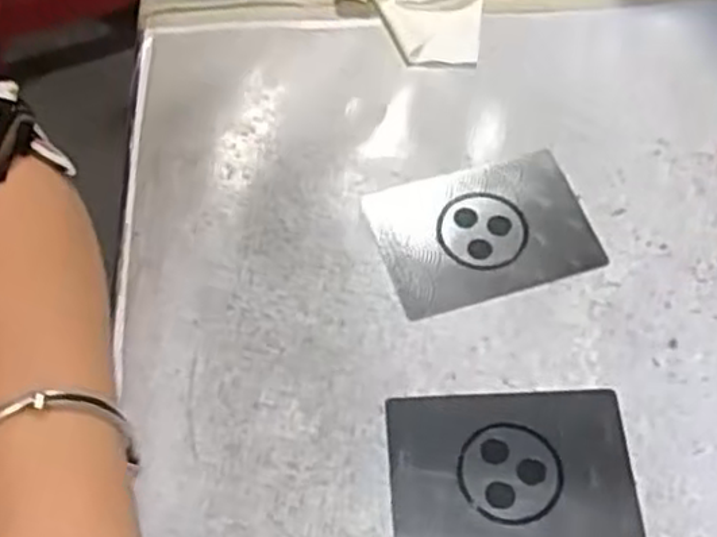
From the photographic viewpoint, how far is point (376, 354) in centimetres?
35.8

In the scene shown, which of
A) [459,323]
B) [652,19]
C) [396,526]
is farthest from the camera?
[652,19]

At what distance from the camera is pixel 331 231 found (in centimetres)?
38.8

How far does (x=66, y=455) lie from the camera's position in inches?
11.22

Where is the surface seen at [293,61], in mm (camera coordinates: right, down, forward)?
(-31, -100, 440)

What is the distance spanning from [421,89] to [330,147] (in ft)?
0.177

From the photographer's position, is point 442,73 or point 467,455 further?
point 442,73

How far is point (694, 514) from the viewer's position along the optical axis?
1.068 feet

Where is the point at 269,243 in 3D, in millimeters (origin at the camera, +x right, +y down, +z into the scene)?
(-38, -11, 387)

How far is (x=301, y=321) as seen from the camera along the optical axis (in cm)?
36.6

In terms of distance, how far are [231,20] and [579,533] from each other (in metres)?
0.293

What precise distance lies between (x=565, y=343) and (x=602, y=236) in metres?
0.055

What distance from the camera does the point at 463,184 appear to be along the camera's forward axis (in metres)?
0.394

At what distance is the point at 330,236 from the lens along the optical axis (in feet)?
1.268

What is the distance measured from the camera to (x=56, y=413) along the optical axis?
0.949 feet

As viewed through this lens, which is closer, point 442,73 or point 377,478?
point 377,478

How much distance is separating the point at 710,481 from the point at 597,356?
6.0 cm

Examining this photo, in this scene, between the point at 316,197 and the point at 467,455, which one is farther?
the point at 316,197

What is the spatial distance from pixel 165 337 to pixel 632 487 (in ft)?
0.607

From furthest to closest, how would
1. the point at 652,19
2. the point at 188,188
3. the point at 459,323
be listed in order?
the point at 652,19 → the point at 188,188 → the point at 459,323

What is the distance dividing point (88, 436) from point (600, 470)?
18.1 cm

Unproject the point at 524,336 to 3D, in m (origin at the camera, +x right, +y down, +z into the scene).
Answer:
(0.065, 0.027, 0.362)

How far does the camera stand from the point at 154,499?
0.323m
